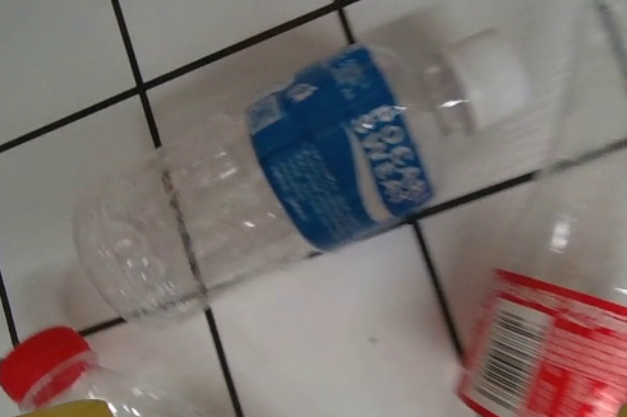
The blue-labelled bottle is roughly 6 cm across.
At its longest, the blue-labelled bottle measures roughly 16 cm.
